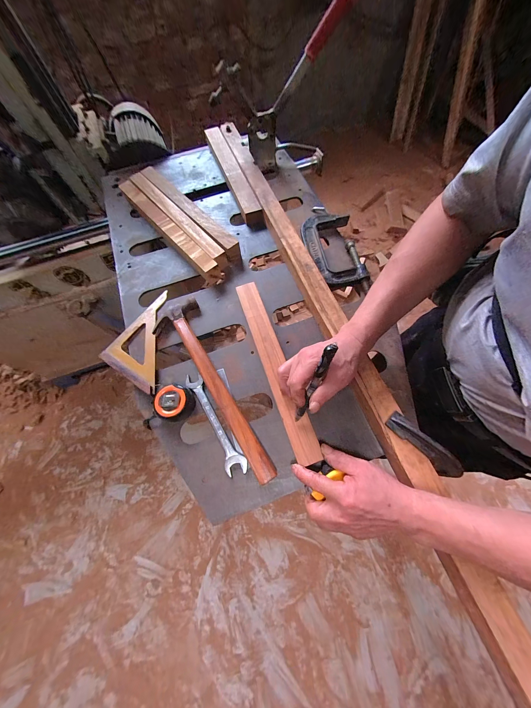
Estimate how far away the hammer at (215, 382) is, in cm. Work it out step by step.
Edges: (174, 301), (262, 485)
Real size parallel to the image plane ≈ 36.2 cm
Size in the image = √((262 − 174)² + (485 − 301)²) = 204 px
Focal length ≈ 230 px
Depth = focal length × real size ÷ size in the image = 230 × 36.2 ÷ 204 = 40.8 cm
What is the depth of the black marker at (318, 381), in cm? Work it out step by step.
Edges: (333, 343), (299, 419)
Real size parallel to the image plane ≈ 11.6 cm
Size in the image = √((333 − 299)² + (419 − 343)²) = 83 px
Depth = focal length × real size ÷ size in the image = 230 × 11.6 ÷ 83 = 32.1 cm
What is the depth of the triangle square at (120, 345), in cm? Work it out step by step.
Edges: (99, 357), (167, 291)
Real size parallel to the image plane ≈ 18.3 cm
Size in the image = √((167 − 99)² + (357 − 291)²) = 95 px
Depth = focal length × real size ÷ size in the image = 230 × 18.3 ÷ 95 = 44.3 cm
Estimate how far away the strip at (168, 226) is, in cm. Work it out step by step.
Edges: (121, 183), (219, 279)
Real size parallel to the image plane ≈ 31.8 cm
Size in the image = √((219 − 121)² + (279 − 183)²) = 137 px
Depth = focal length × real size ÷ size in the image = 230 × 31.8 ÷ 137 = 53.4 cm
